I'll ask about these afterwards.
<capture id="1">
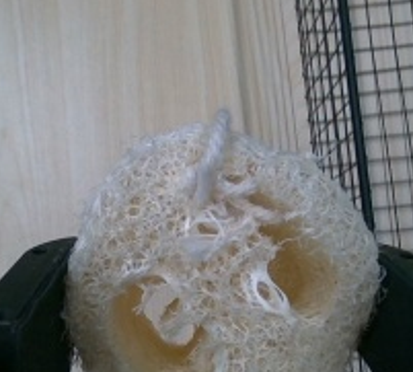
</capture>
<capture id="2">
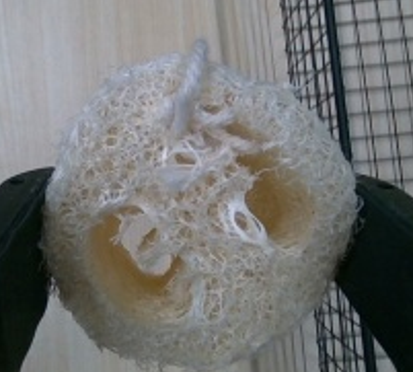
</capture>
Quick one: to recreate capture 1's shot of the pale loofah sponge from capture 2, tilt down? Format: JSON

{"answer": "no"}

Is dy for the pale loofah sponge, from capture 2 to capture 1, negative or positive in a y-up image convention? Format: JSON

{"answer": "negative"}

